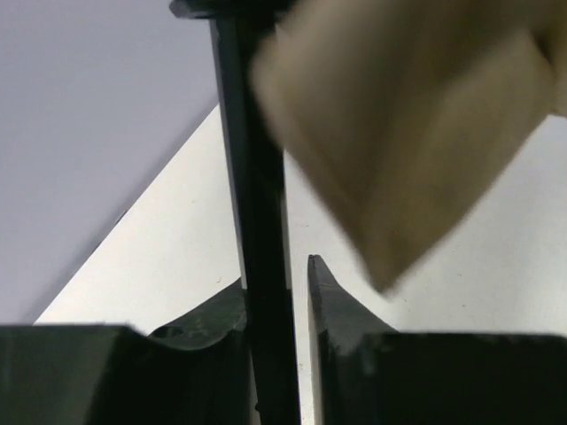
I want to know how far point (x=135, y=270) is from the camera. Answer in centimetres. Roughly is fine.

55 cm.

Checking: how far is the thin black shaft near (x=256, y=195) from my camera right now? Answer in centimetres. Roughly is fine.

9 cm.

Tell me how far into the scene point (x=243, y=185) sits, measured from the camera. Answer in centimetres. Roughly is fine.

9 cm.

